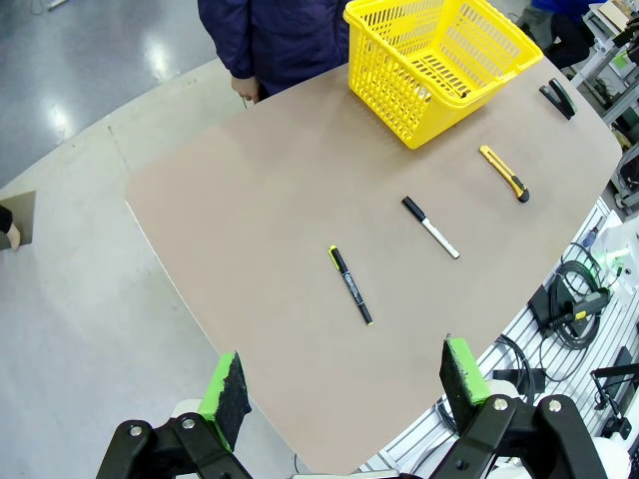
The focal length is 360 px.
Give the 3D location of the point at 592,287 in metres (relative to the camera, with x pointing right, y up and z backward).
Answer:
(0.748, -0.121, -0.780)

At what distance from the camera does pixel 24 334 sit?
1.17 m

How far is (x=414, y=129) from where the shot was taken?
0.57 metres

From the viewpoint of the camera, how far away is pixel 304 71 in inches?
31.27

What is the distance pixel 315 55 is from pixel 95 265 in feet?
4.00

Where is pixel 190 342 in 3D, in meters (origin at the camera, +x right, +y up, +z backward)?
(-0.495, -0.383, -1.305)

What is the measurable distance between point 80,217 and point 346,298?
1418 millimetres

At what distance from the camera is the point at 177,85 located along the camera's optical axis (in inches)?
66.96

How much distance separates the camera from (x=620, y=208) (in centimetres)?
185.8

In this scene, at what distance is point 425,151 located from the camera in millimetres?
652

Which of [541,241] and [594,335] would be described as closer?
[541,241]

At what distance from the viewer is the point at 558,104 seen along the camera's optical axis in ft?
2.55

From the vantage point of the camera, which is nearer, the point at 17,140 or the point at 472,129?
the point at 472,129

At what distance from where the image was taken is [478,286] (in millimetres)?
577

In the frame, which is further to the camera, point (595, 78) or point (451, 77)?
point (595, 78)

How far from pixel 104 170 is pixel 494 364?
67.40 inches

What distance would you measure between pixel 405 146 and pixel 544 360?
1.935 feet

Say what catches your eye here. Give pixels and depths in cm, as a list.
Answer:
- marker (431,227): 59.4 cm
